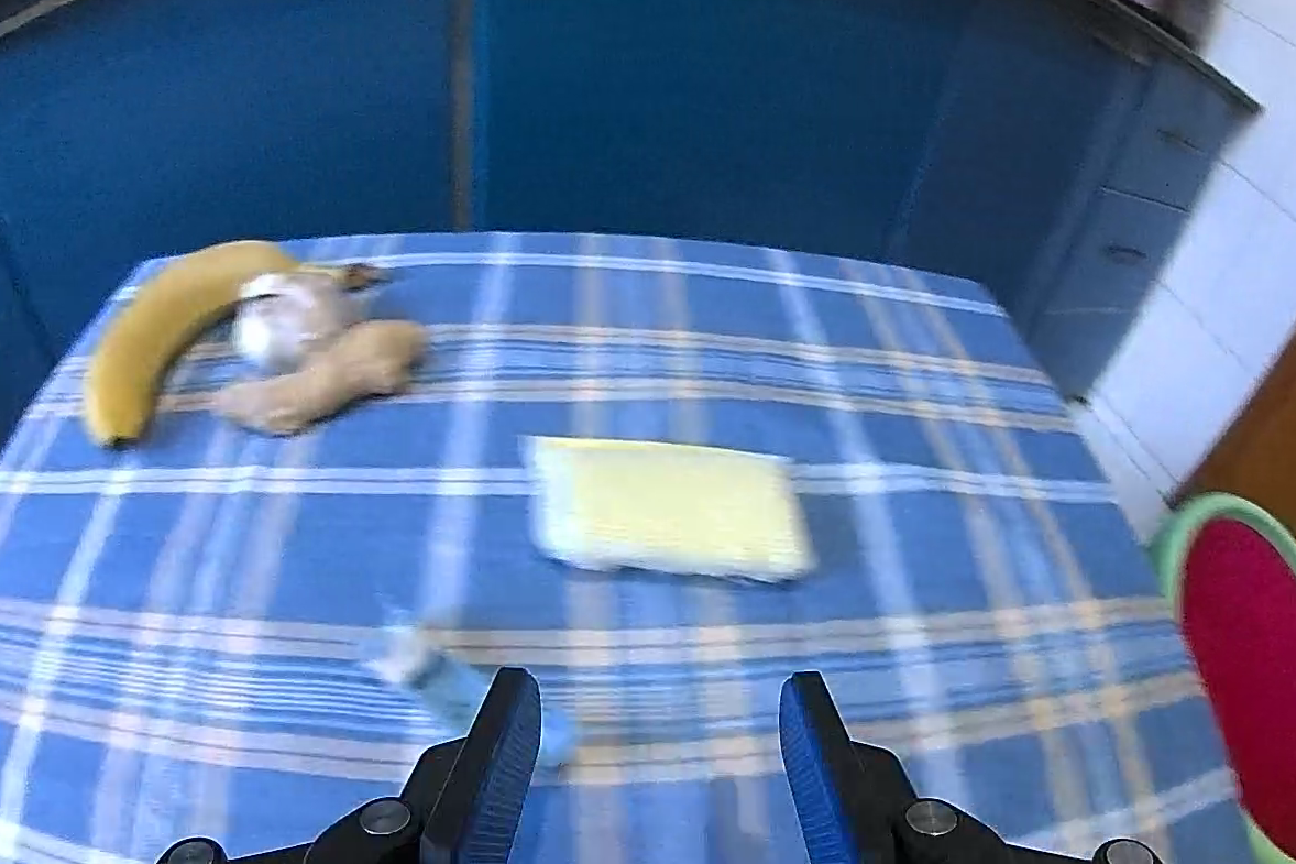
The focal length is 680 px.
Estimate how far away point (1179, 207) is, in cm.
86.0
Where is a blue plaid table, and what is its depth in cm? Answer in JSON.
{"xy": [213, 759], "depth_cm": 16.0}
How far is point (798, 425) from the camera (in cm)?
27.8
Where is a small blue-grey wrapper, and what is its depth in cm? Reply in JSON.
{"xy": [451, 696], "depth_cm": 18.7}
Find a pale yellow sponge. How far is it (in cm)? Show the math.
Pixel: (669, 509)
Endpoints: (533, 499), (805, 518)
Apparent size = sqrt((805 - 533)**2 + (518 - 499)**2) = 273 px
Real size ~ 9.0 cm
Depth = focal length * real size / apparent size = 680 * 9.0 / 273 = 22.4 cm
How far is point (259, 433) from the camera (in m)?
0.241
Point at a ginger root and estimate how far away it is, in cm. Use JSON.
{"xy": [317, 386], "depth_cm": 23.9}
